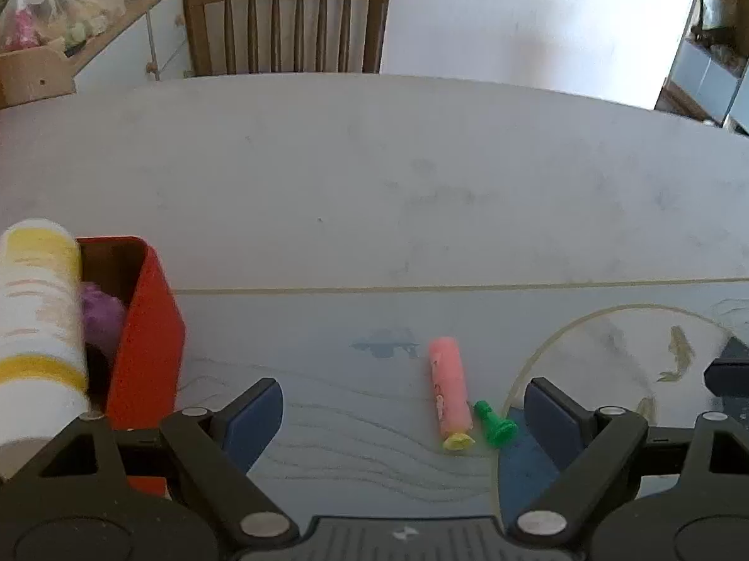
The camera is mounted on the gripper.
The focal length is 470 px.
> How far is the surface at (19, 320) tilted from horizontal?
15°
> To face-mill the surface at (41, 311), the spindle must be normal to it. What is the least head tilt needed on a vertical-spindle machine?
35°
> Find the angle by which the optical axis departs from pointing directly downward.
41°
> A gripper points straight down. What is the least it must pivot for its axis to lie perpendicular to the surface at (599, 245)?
0°
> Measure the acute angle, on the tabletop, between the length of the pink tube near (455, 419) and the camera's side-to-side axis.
89°
